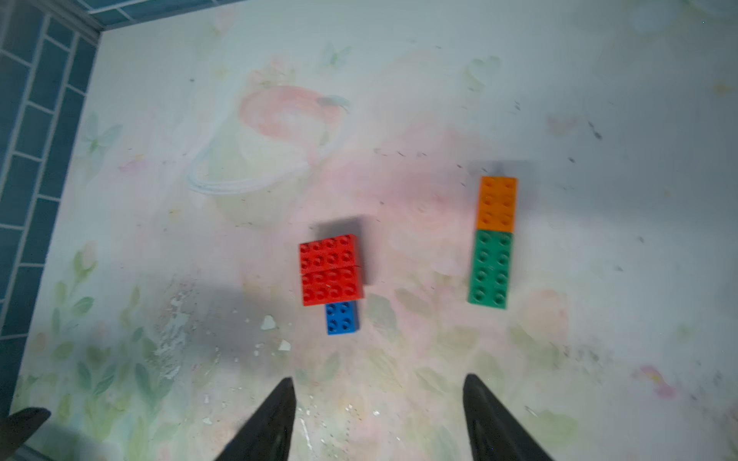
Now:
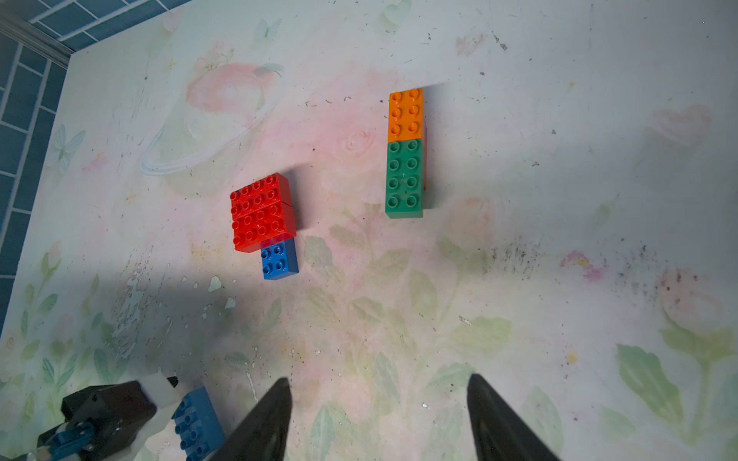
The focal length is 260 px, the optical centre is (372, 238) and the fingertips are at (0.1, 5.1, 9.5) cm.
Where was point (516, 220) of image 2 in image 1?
[592, 322]
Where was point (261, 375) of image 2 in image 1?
[316, 423]
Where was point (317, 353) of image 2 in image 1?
[375, 413]
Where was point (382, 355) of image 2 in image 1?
[443, 429]
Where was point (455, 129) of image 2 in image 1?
[537, 214]
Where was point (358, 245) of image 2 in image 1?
[424, 314]
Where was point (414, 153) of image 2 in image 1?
[505, 248]
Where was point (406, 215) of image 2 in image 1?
[487, 304]
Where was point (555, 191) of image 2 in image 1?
[635, 301]
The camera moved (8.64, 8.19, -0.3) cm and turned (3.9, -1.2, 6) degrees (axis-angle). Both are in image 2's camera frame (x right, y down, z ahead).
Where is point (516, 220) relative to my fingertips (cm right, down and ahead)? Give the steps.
Same point in image 1: (592, 322)
Lens distortion: small
Corrected for the turn = (592, 322) rotated by (-3.9, 1.2, -6) degrees = (615, 319)
Disparity in x = 615 - 516 = 99 px
Pixels from centre = 615 - 372 = 243 px
Depth = (focal length × move right - pixels from centre × move ahead) / disparity = (260 × 8.64 - 243 × (-0.3)) / 99 = (2246.4 - (-72.9)) / 99 = 2319.3 / 99 = 23.4 cm
Right of the camera = (x - centre x) × depth / focal length = (516 - 372) × 23.4 / 260 = 13.0 cm
Down from the camera = (y - centre y) × depth / focal length = (220 - 238) × 23.4 / 260 = -1.6 cm
From the fingertips = (right, down, depth) - fingertips = (13.0, -1.6, 23.4) - (0.1, 5.1, 9.5) = (12.9, -6.7, 13.9) cm
Would closing now pinch that exact spot? no
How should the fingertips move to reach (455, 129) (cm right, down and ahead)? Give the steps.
Same point in image 1: (537, 214)
Lens distortion: small
Corrected for the turn = (537, 214) rotated by (-3.9, 1.2, -6) degrees = (541, 214)
Disparity in x = 541 - 455 = 86 px
Pixels from centre = 541 - 372 = 169 px
Depth = (focal length × move right - pixels from centre × move ahead) / disparity = (260 × 8.64 - 169 × (-0.3)) / 86 = (2246.4 - (-50.7)) / 86 = 2297.1 / 86 = 26.7 cm
Right of the camera ≈ 8.5 cm
Down from the camera ≈ -10.5 cm
From the fingertips = (right, down, depth) - fingertips = (8.5, -10.5, 26.7) - (0.1, 5.1, 9.5) = (8.4, -15.6, 17.2) cm
Would closing now pinch that exact spot? no
